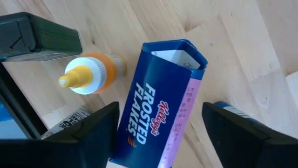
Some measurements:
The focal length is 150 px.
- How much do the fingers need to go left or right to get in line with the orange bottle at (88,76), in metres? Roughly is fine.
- It's 0.05 m to the left.
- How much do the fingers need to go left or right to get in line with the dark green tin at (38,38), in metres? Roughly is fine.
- It's 0.10 m to the left.
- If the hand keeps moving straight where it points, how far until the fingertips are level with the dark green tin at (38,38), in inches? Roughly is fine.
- Roughly 1 in ahead of the tips.
